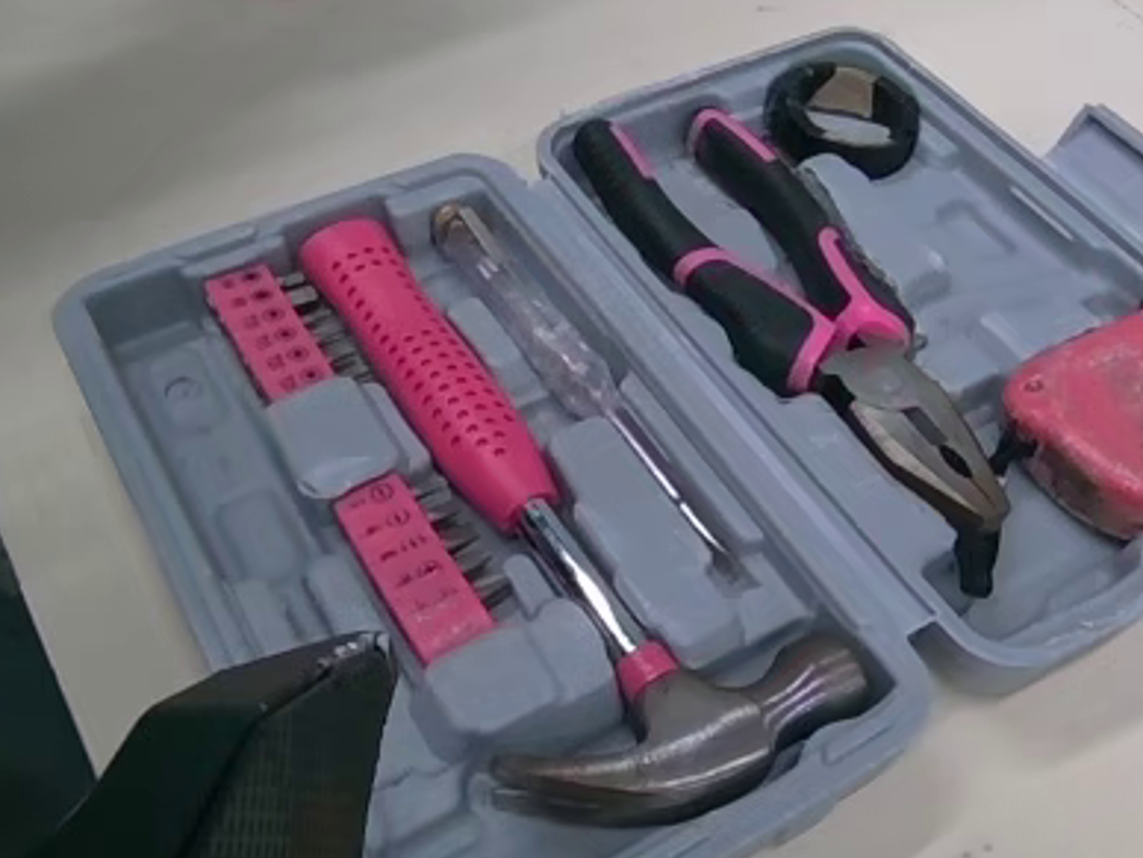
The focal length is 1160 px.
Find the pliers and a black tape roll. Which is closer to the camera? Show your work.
Pliers: pixel (835, 343), depth: about 28.6 cm
Black tape roll: pixel (841, 92), depth: about 35.3 cm
Compare the depths: 28.6 < 35.3
Answer: pliers
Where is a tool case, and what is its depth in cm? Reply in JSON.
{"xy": [1011, 249], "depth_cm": 31.2}
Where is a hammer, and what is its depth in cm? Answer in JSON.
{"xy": [711, 741], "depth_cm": 22.6}
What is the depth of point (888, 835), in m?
0.229
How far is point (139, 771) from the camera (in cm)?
7.0
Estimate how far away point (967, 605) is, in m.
0.253
